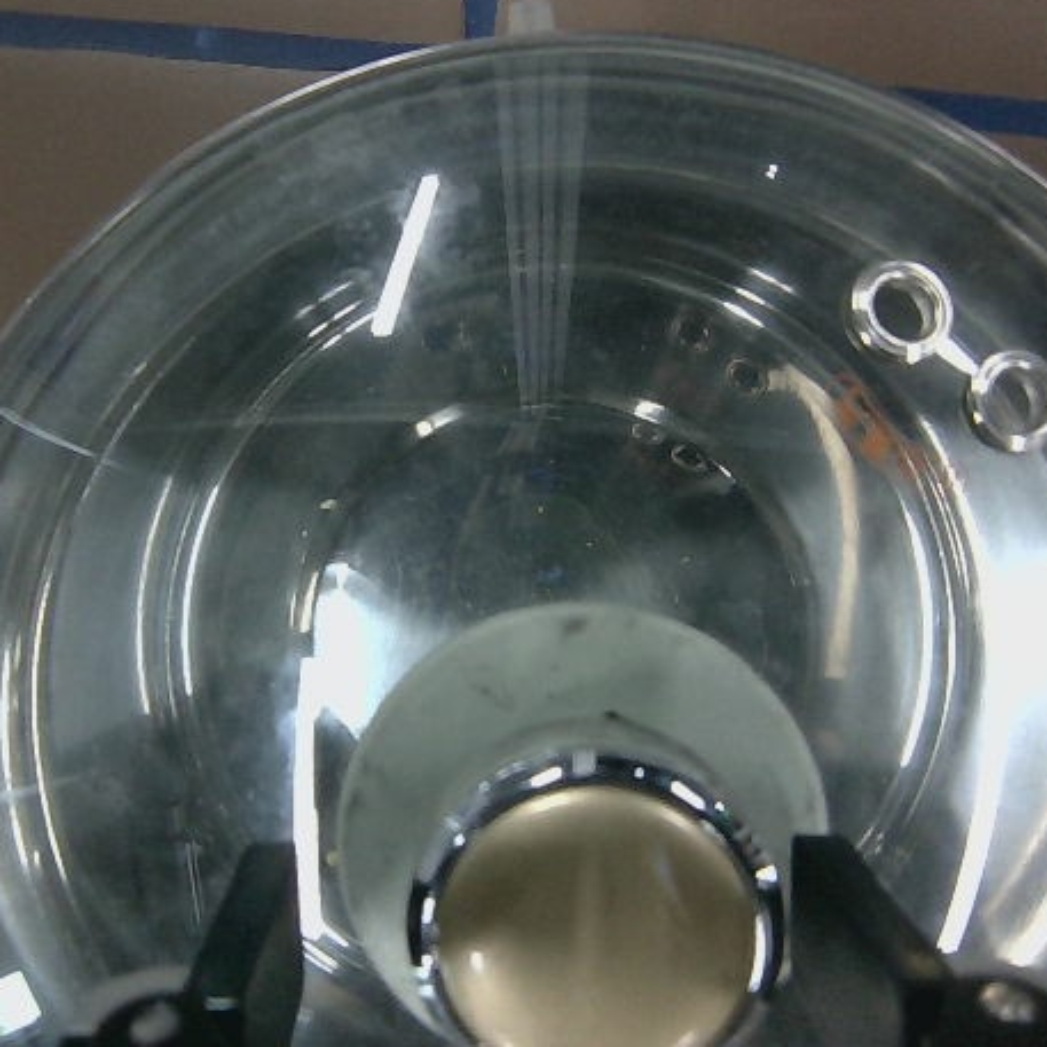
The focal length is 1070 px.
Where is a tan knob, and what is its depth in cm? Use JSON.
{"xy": [599, 910], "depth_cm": 12.4}
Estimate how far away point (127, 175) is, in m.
0.309
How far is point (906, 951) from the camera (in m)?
0.117
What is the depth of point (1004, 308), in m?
0.184
